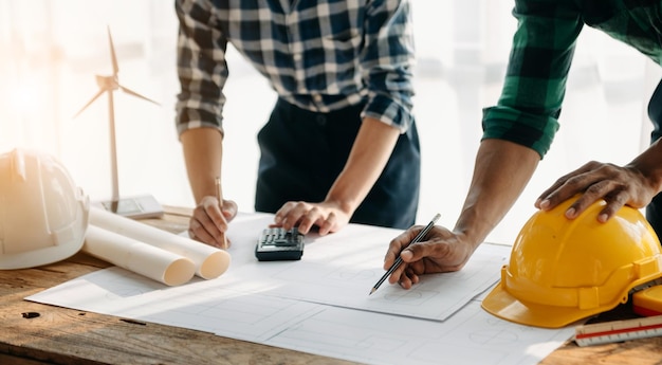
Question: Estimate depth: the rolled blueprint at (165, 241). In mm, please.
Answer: 2395 mm.

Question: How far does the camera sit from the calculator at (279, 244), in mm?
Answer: 2410 mm.

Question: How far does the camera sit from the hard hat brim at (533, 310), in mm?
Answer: 2055 mm.

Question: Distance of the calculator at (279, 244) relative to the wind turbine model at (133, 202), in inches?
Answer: 20.2 in.

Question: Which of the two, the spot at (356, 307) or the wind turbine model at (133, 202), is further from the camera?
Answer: The wind turbine model at (133, 202).

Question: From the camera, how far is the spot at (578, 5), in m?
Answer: 2.382 m.

